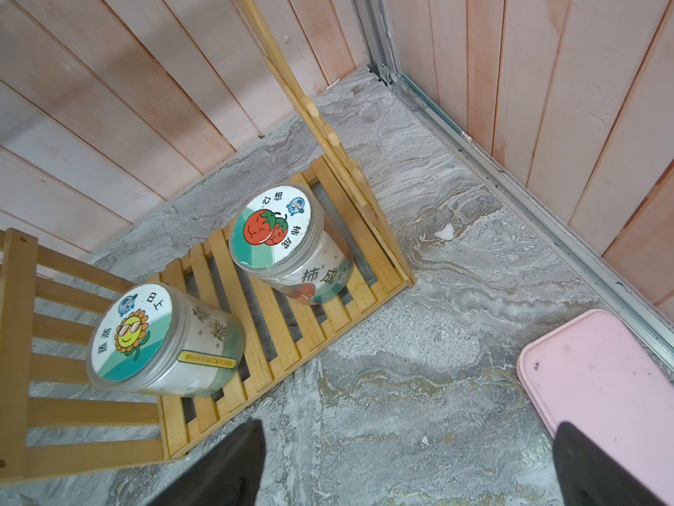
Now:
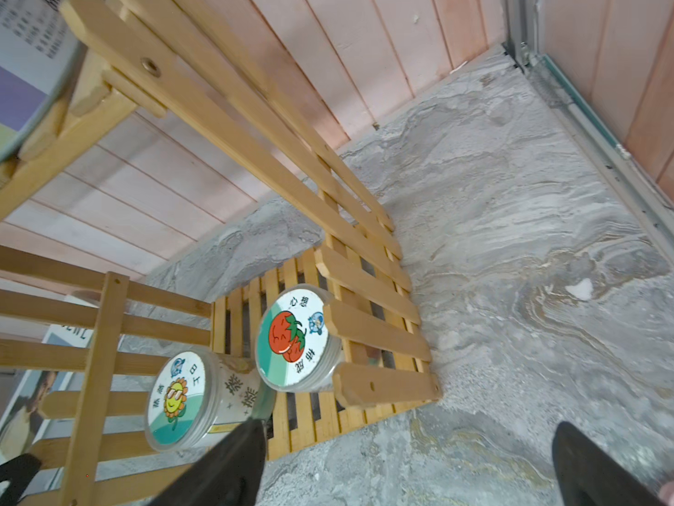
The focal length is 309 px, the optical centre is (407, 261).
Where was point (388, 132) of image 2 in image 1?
[273, 138]
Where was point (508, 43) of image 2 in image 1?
[372, 64]
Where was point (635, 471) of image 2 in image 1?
[499, 354]
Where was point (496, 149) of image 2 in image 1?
[370, 141]
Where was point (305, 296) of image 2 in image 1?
moved
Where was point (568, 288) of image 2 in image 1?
[436, 233]
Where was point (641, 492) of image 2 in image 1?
on the gripper
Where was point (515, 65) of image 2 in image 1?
[379, 80]
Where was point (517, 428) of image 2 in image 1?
[411, 354]
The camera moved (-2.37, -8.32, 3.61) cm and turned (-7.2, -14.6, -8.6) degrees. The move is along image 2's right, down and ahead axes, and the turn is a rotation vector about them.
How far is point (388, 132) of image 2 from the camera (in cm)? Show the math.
Same point in image 1: (273, 138)
Lens distortion: small, but non-square pixels can throw off triangulation
Depth by eye: about 46.3 cm
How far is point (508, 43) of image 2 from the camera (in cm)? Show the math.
Same point in image 1: (372, 64)
Lens distortion: small, but non-square pixels can throw off triangulation
Depth by eye: about 42.4 cm
